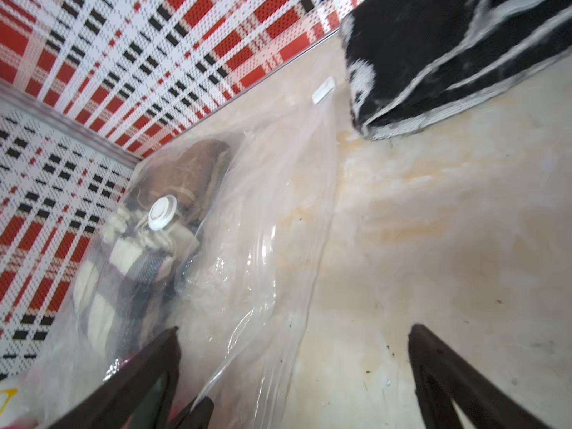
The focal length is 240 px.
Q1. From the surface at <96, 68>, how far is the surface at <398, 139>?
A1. 66.6 cm.

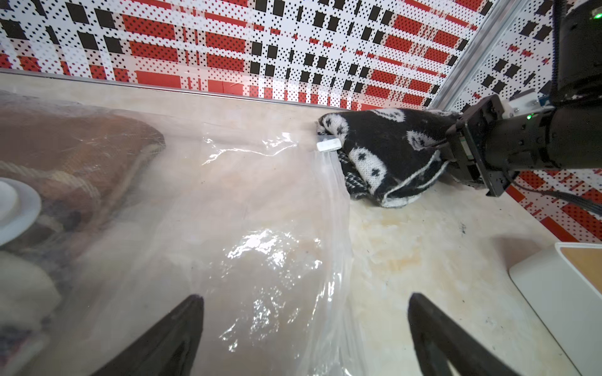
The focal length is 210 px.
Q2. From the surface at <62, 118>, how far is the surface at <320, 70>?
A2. 43.1 cm.

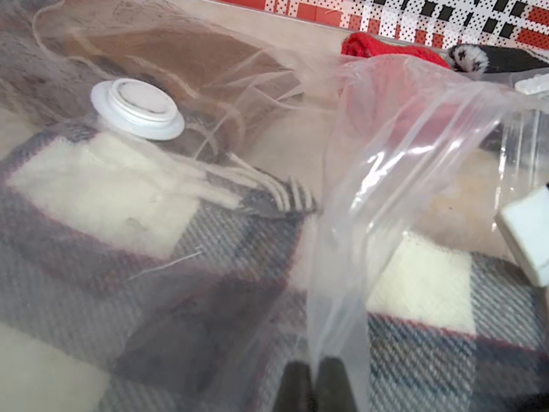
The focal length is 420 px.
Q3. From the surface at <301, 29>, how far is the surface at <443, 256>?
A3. 42.5 cm.

